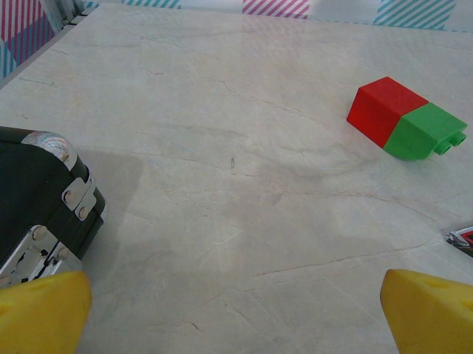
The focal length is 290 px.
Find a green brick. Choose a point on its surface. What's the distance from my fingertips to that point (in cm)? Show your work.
Where the fingertips would meet: at (234, 287), depth ~ 9.3 cm
Green brick: at (427, 130), depth ~ 18.7 cm
Ahead = object depth - fingertip depth = 18.7 - 9.3 = 9.4 cm
Right of the fingertips ~ 12.6 cm
Down from the fingertips ~ -6.6 cm
Total distance = sqrt(ahead**2 + right**2 + down**2) = sqrt(9.4**2 + 12.6**2 + (-6.6)**2) = 17.0 cm
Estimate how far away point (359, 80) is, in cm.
27.8
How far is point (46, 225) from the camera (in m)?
0.12
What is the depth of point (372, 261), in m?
0.16
